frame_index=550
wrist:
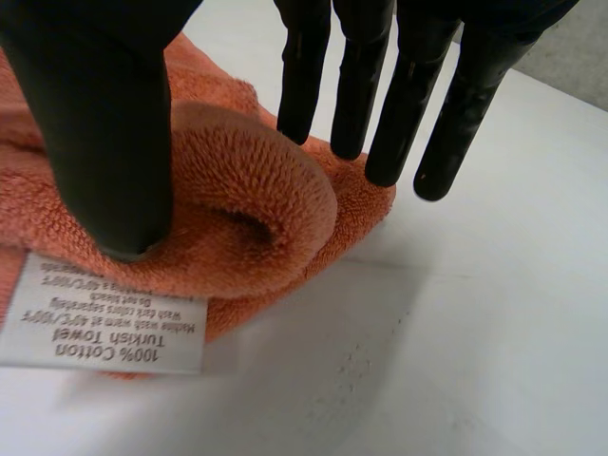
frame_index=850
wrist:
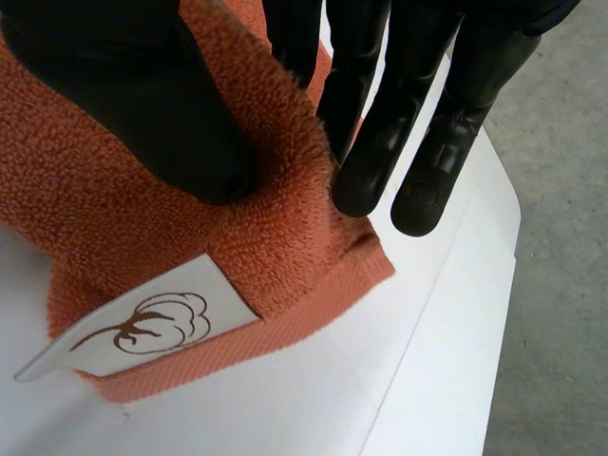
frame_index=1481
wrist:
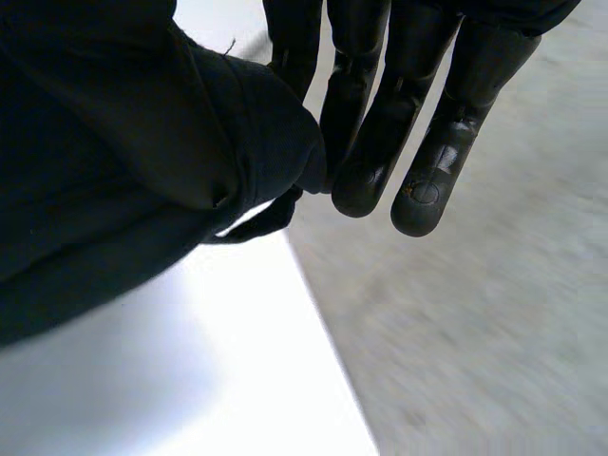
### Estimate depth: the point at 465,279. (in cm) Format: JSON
{"value_cm": 52.7}

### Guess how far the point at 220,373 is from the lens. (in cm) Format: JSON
{"value_cm": 36.7}

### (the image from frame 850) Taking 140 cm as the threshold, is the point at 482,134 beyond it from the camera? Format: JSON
{"value": false}

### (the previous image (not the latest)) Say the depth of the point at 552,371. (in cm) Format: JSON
{"value_cm": 78.5}

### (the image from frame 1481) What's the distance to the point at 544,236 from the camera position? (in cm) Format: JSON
{"value_cm": 48.7}

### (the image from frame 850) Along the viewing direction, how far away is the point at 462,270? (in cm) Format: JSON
{"value_cm": 38.3}

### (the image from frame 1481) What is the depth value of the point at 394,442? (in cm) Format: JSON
{"value_cm": 53.1}

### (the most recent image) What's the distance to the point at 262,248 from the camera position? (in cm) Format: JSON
{"value_cm": 58.5}

